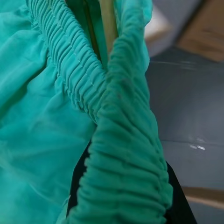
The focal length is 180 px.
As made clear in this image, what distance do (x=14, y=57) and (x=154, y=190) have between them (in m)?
0.11

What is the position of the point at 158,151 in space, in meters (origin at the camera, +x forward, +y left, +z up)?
(0.075, -0.018, -0.016)

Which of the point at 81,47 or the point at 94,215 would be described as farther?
the point at 81,47

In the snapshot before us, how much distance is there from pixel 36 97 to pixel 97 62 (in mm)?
47

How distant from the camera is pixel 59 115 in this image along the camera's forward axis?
4.07 inches

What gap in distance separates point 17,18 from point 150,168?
0.13m

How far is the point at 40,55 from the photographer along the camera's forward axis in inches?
4.40

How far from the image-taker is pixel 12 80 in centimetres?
10.5

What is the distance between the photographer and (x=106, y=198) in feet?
0.21

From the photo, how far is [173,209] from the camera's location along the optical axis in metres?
0.06

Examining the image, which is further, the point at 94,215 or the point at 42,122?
the point at 42,122

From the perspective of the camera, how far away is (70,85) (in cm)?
9.5

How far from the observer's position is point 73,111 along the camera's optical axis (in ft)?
0.34

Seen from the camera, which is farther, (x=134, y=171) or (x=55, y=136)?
(x=55, y=136)

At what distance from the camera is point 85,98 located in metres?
0.09

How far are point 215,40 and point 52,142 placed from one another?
3.335 feet

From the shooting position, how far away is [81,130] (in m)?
0.10

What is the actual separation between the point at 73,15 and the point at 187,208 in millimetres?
101

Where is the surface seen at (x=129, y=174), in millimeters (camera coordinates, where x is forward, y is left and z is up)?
(68, -6, -23)

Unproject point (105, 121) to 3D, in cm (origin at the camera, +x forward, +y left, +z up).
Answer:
(7.0, 0.2, -0.4)
